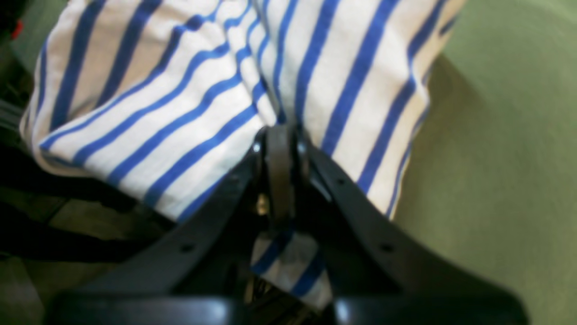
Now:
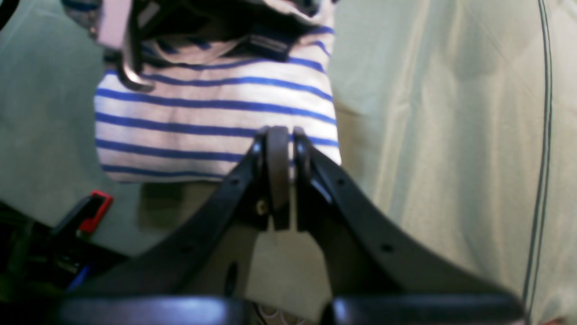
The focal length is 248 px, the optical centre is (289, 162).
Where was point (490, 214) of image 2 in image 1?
out of view
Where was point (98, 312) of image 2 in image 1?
on the gripper
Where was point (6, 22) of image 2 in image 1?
out of view
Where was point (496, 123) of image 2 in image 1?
out of view
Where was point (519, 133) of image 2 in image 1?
out of view
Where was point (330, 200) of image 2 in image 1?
on the gripper
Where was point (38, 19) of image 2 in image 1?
out of view
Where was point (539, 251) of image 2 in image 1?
out of view
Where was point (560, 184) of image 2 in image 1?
out of view
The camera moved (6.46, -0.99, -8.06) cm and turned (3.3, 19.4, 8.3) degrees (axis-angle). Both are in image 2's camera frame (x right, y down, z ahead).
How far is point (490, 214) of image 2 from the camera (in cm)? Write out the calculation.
In image 1: out of view, so can't triangulate
Depth ≈ 20.5 cm
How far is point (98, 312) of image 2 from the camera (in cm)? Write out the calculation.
In image 1: it moves with the camera, so can't triangulate
Depth ≈ 3.5 cm
